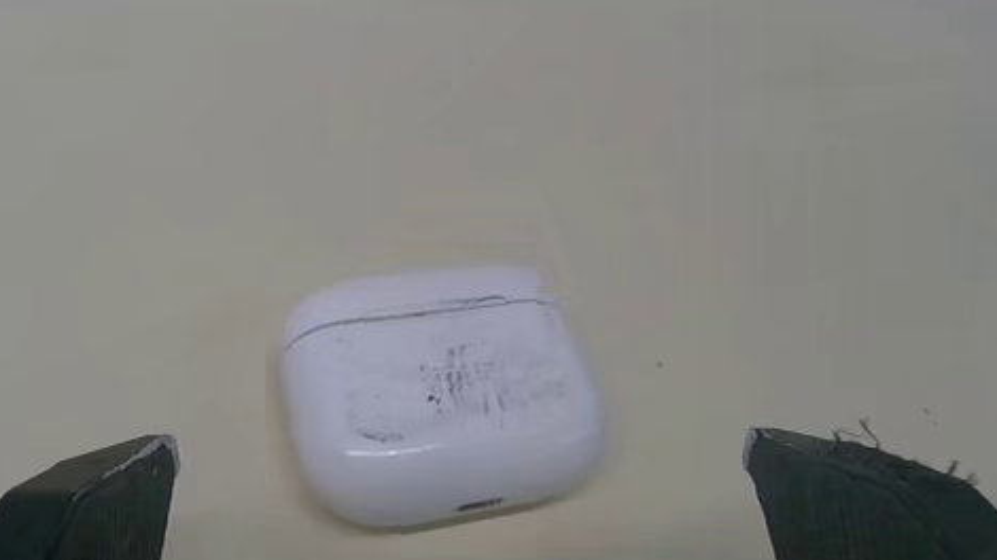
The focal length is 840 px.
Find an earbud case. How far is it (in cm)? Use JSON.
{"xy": [440, 401], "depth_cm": 12.3}
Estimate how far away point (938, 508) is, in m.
0.072
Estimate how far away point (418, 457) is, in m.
0.118
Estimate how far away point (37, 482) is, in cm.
7.8
